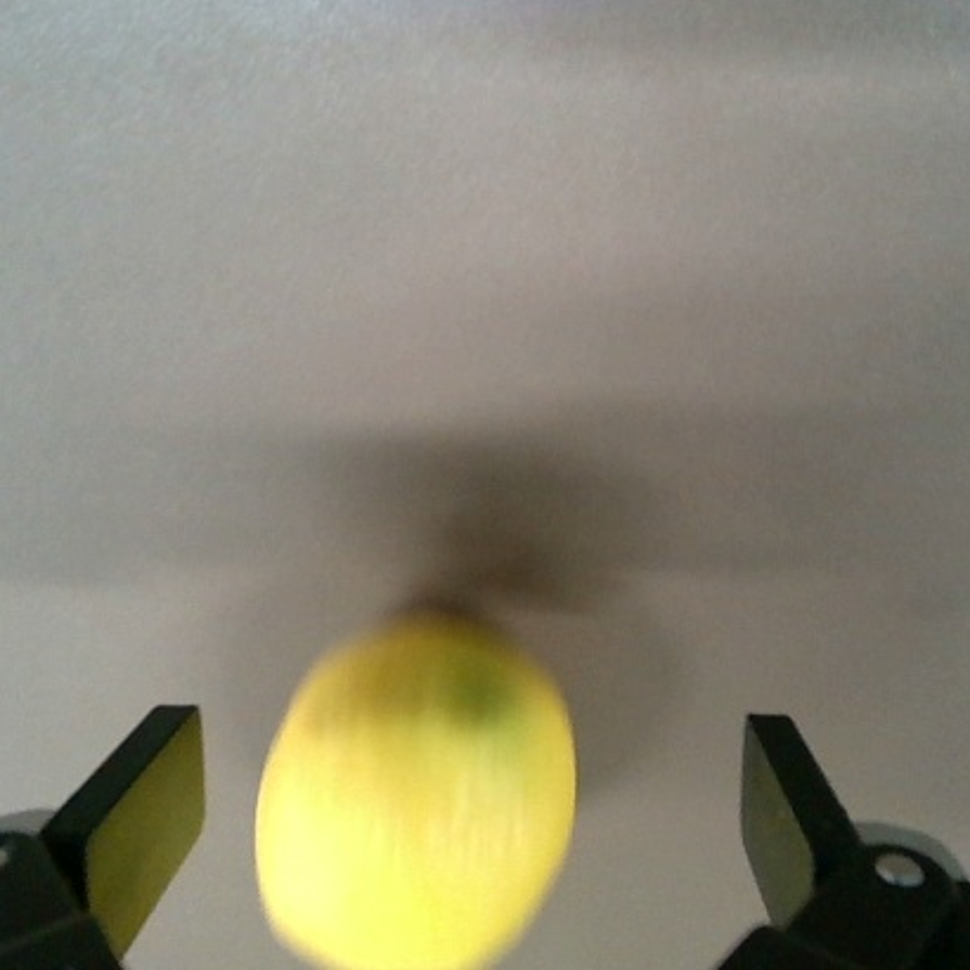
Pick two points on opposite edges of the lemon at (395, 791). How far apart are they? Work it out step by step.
Actual size: about 6.1 cm
Edge pixels: (259, 791), (576, 791)
Size in the image = 576 - 259 = 317 px
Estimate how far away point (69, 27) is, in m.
0.157
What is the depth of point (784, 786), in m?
0.127
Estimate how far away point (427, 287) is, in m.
0.172
